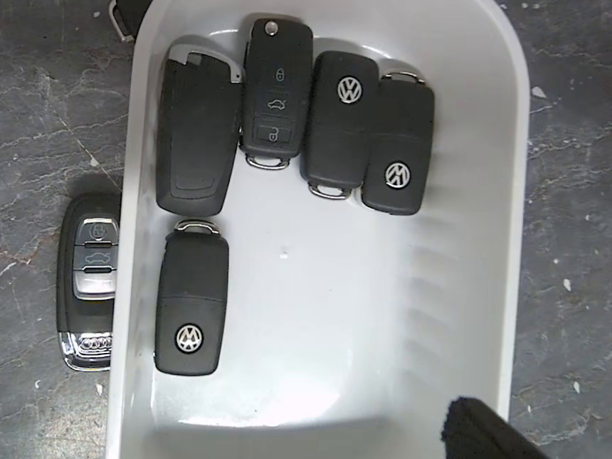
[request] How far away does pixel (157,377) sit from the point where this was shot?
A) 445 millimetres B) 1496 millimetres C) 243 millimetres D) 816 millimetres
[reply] C) 243 millimetres
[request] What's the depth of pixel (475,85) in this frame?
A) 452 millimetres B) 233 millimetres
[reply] B) 233 millimetres
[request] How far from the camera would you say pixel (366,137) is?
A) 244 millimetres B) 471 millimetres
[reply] A) 244 millimetres
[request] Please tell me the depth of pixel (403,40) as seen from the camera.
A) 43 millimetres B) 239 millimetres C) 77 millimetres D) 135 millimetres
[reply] B) 239 millimetres
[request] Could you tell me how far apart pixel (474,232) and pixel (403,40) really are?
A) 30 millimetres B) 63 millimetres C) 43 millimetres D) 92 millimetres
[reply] D) 92 millimetres
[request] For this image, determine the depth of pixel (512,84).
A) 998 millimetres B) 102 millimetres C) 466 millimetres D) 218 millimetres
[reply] D) 218 millimetres
